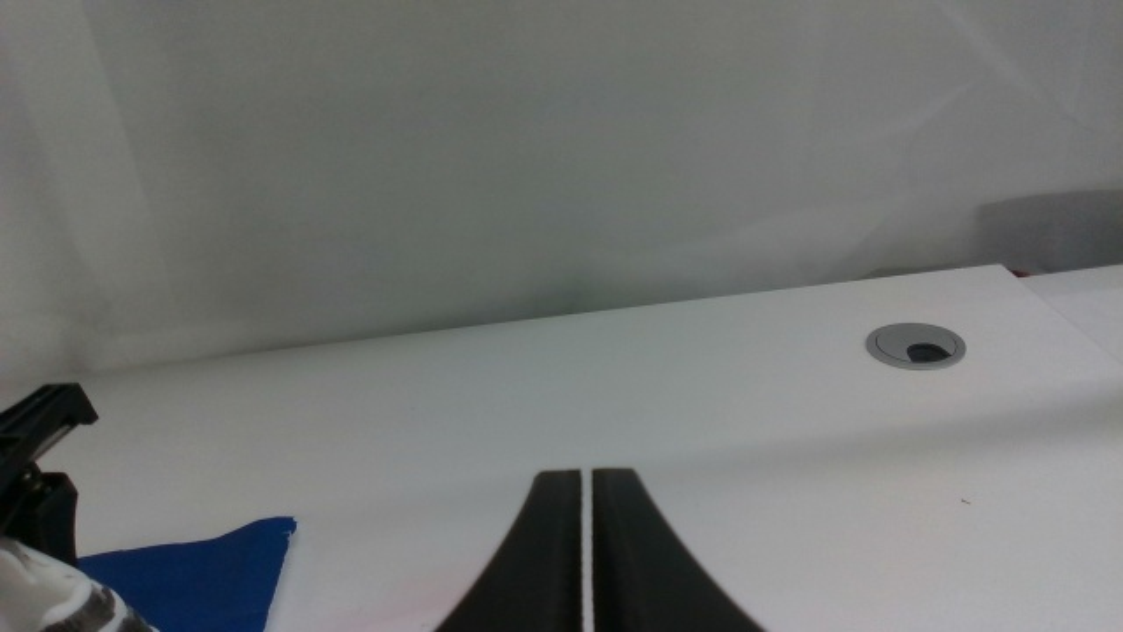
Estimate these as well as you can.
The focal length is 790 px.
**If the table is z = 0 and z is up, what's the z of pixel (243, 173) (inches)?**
Roughly 5 inches

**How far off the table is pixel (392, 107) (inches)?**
Roughly 6 inches

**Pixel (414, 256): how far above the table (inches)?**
Roughly 2 inches

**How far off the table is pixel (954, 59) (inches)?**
Roughly 6 inches

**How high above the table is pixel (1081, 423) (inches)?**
Roughly 0 inches

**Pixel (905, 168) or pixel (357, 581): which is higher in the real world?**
Pixel (905, 168)

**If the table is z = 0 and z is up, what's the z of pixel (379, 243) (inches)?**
Roughly 3 inches

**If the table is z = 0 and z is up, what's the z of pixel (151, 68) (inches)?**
Roughly 8 inches

